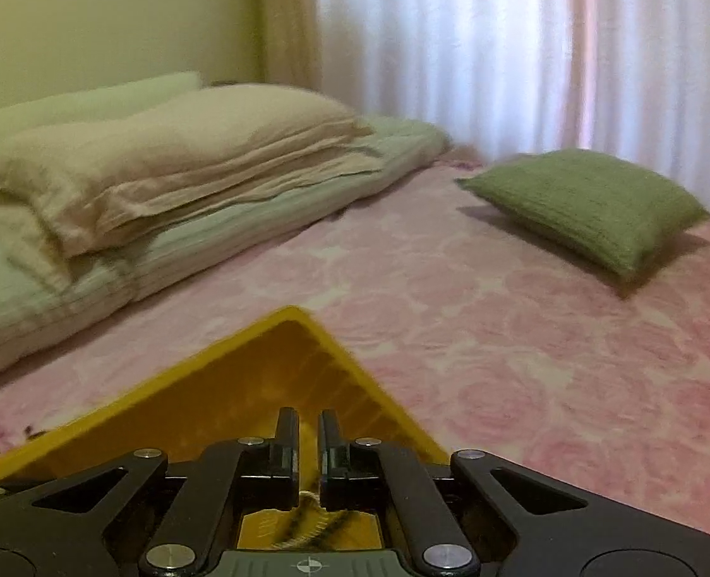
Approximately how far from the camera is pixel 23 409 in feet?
1.353

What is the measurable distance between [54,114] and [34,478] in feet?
5.258

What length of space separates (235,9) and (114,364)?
7.081ft

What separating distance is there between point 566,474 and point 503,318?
28.1 cm

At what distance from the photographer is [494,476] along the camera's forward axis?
0.081m

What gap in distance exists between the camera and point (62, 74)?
1426 millimetres

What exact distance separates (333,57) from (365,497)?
7.414ft

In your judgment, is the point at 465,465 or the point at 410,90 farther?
the point at 410,90

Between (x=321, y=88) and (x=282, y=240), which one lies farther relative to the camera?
(x=321, y=88)

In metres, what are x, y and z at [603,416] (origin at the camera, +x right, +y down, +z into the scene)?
(0.273, 0.135, 0.449)

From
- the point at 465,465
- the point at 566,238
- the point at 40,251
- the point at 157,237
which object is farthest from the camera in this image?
the point at 566,238

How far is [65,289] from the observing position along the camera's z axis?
501 millimetres

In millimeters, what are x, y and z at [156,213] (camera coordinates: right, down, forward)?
(-274, -107, 609)

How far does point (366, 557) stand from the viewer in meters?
0.057

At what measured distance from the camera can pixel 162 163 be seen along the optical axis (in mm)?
616

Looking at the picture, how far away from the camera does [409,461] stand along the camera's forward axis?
0.288ft

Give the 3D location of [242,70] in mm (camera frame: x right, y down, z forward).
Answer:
(-555, -1125, 2187)

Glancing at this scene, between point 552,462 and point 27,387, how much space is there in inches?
22.56

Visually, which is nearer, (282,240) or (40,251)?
(40,251)

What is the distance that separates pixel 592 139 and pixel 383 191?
1.045 m

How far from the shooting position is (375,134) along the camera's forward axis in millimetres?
1167

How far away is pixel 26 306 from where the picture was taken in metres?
0.457

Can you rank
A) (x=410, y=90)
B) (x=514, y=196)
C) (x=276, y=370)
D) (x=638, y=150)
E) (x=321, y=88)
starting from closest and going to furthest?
(x=276, y=370) → (x=514, y=196) → (x=638, y=150) → (x=410, y=90) → (x=321, y=88)
